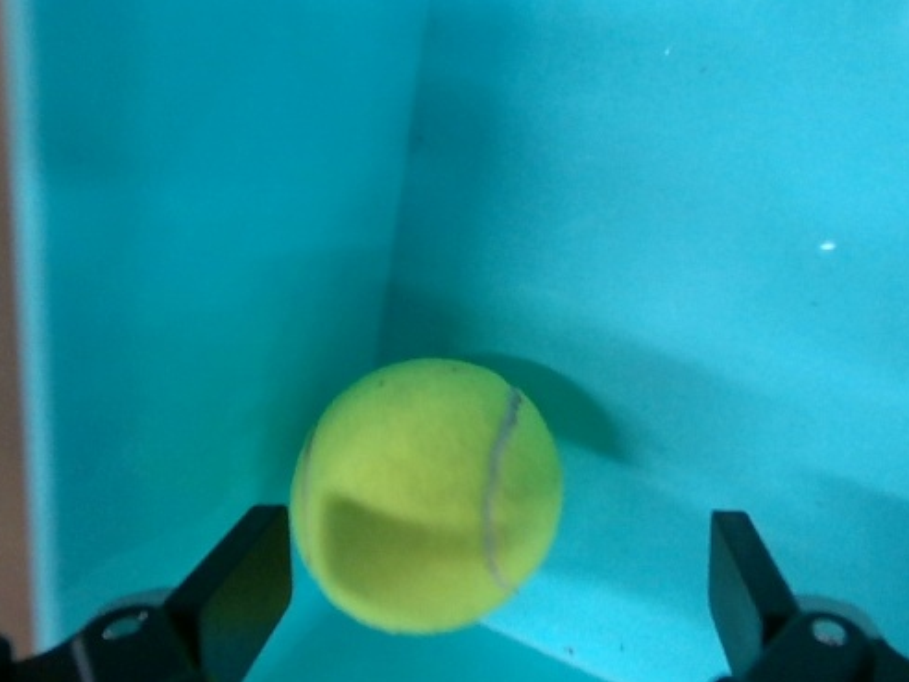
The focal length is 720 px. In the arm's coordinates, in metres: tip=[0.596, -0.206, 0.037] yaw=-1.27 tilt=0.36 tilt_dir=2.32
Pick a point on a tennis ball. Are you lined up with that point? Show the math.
Tennis ball: at (427, 475)
Spot straight below the gripper: (506, 525)
Error right in the picture ≈ -0.015 m
Error up in the picture ≈ 0.014 m
Picture right, in the arm's axes = (cos(yaw), sin(yaw)) = (cos(-1.27), sin(-1.27)) = (0.296, -0.955)
Picture up, in the arm's axes = (-sin(yaw), cos(yaw)) = (0.955, 0.296)
Move = error right × picture right + error up × picture up = -0.015 × (0.296, -0.955) + 0.014 × (0.955, 0.296) = (0.009, 0.018) m
Target = tip + move = (0.596, -0.206) + (0.009, 0.018) = (0.605, -0.188) m
Length of the move = √(0.009² + 0.018²) = 0.02012 m
Lined up (within 0.02 m)? 0.02012 ≥ 0.02, so no
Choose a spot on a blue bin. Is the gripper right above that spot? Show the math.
Blue bin: at (727, 132)
Spot straight below the gripper: (506, 525)
Error right in the picture ≈ 0.042 m
Error up in the picture ≈ 0.088 m
Picture right, in the arm's axes = (cos(yaw), sin(yaw)) = (cos(-1.27), sin(-1.27)) = (0.296, -0.955)
Picture up, in the arm's axes = (-sin(yaw), cos(yaw)) = (0.955, 0.296)
Move = error right × picture right + error up × picture up = 0.042 × (0.296, -0.955) + 0.088 × (0.955, 0.296) = (0.096, -0.014) m
Target = tip + move = (0.596, -0.206) + (0.096, -0.014) = (0.692, -0.220) m
Length of the move = √(0.096² + (-0.014)²) = 0.097 m
Lined up (within 0.02 m)? 0.097 ≥ 0.02, so no
